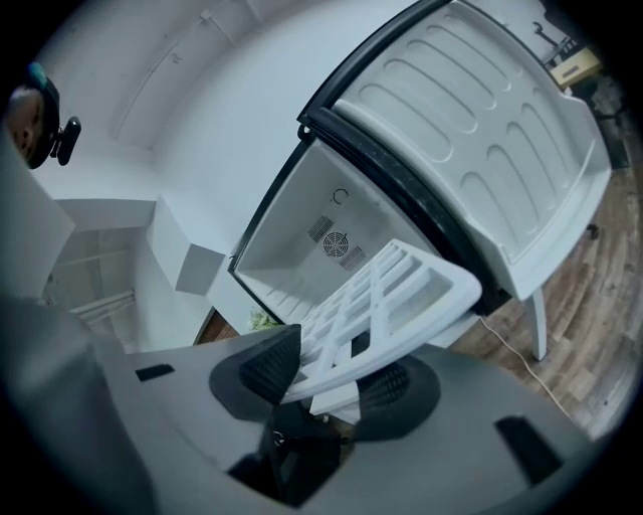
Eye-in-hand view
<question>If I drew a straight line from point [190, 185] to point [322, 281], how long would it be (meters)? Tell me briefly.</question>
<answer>approx 1.016 meters</answer>
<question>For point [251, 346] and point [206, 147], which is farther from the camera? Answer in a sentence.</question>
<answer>Point [206, 147] sits farther back.</answer>
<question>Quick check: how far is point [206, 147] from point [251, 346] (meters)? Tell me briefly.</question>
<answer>Best guess: 1.114 meters.</answer>
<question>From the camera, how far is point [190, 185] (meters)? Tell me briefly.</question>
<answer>Somewhere near 0.734 meters.</answer>
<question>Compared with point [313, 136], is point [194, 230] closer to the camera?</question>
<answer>Nope.</answer>
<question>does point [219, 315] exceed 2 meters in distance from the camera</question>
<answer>Nope.</answer>
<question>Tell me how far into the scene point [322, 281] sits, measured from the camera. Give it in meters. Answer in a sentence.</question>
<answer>That's 0.530 meters.</answer>
